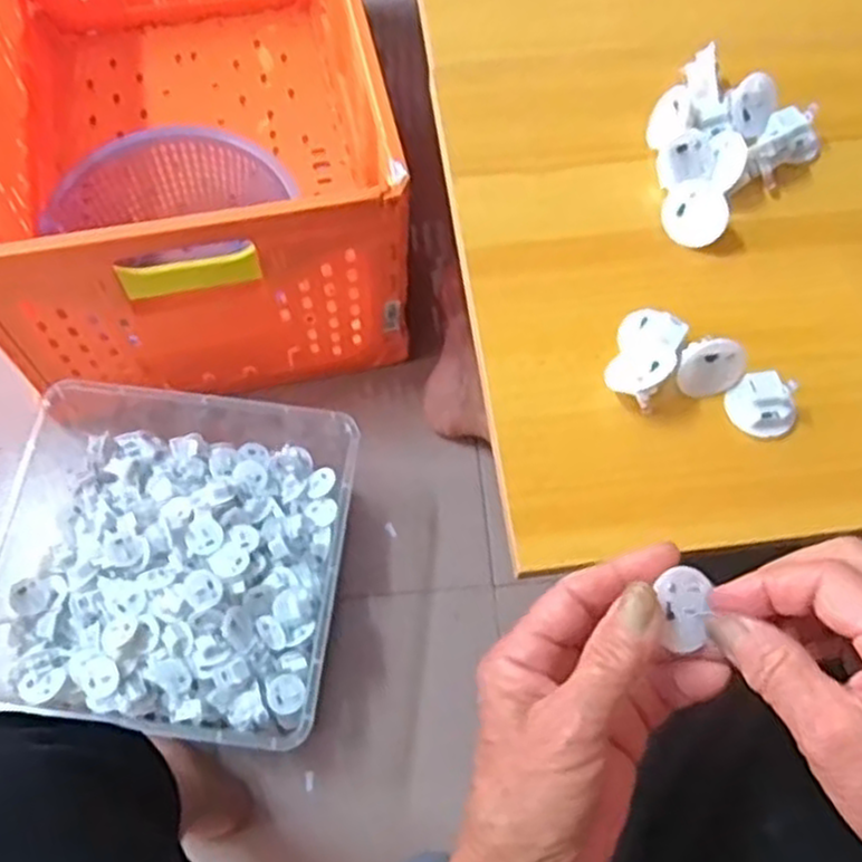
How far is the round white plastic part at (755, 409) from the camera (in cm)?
39.9
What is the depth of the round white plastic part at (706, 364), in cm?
40.0
